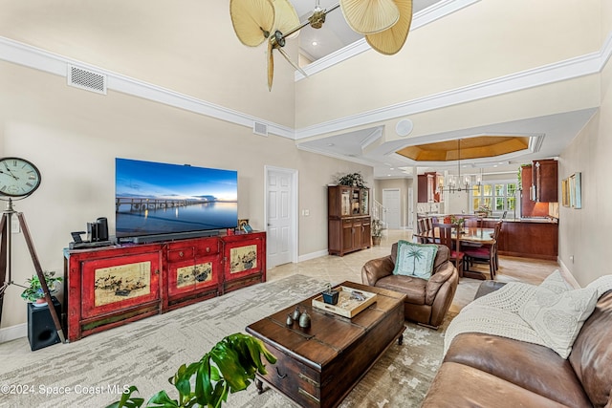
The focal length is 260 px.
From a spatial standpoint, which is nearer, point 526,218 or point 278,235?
point 278,235

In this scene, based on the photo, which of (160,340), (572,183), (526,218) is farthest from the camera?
(526,218)

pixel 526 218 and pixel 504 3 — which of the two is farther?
pixel 526 218

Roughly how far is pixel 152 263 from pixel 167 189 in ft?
3.11

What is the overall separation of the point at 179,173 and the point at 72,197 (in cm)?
115

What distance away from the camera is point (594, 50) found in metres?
2.82

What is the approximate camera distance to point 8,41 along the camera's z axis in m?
2.66

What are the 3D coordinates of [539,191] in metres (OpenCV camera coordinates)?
(5.21, -0.28, 5.84)

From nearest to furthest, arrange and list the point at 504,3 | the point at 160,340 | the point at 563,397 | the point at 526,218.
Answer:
the point at 563,397, the point at 160,340, the point at 504,3, the point at 526,218

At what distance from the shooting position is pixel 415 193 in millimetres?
8367

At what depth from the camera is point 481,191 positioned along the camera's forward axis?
10633mm

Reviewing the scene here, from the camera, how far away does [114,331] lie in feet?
9.09

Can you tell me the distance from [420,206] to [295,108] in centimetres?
726

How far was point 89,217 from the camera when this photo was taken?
311 cm

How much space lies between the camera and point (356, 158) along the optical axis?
7344 millimetres

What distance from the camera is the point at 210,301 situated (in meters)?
3.57

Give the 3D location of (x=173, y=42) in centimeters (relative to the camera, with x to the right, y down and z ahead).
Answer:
(-193, -236, 382)

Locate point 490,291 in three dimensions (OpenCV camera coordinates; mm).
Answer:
(1740, 831, 2477)

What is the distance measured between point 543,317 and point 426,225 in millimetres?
3359

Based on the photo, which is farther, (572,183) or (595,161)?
(572,183)

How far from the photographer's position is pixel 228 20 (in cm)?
442

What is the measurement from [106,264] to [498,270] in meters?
6.28

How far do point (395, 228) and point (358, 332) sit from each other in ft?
36.4
